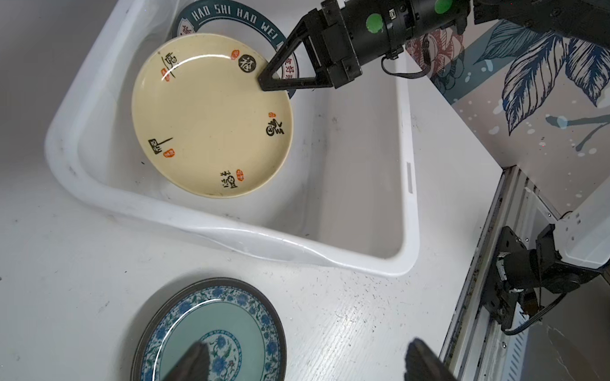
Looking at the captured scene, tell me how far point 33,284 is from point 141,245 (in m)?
0.089

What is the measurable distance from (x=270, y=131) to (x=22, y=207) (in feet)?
0.809

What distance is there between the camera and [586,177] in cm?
69.4

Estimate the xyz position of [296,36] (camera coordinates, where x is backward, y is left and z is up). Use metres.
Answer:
(-0.282, 0.008, 0.137)

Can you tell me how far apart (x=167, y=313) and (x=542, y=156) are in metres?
0.849

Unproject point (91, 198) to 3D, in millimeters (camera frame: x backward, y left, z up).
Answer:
(-190, 134, -4)

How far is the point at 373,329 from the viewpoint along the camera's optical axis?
0.421 m

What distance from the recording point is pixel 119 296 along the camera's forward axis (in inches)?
11.90

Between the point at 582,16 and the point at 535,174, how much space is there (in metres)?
0.663

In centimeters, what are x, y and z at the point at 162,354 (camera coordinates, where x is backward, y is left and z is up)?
(-30.0, 13.9, -14.9)

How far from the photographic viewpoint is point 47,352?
0.266m

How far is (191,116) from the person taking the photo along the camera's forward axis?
29.4 cm

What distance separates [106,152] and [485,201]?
0.692 m

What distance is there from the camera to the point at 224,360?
324mm

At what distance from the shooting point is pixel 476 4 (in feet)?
0.773

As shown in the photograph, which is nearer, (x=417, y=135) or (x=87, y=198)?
(x=87, y=198)

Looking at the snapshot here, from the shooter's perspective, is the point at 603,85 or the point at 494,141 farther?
the point at 494,141

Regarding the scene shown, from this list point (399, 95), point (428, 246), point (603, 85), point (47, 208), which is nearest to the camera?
point (47, 208)

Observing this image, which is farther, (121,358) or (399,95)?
(399,95)

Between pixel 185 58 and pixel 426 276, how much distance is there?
0.457 meters

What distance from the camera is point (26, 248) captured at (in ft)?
0.923

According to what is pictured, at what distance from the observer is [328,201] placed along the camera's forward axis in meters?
0.444

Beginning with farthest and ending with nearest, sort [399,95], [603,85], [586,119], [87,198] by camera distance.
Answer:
[586,119] → [603,85] → [399,95] → [87,198]
